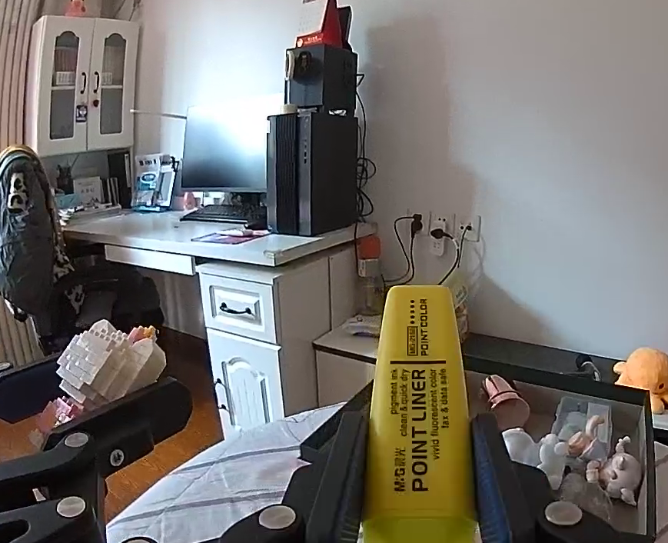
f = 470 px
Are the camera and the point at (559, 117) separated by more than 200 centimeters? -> No
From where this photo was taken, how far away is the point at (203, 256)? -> Roughly 136.4 centimeters
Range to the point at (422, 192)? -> Roughly 154.4 centimeters
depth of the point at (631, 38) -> Roughly 109.1 centimeters
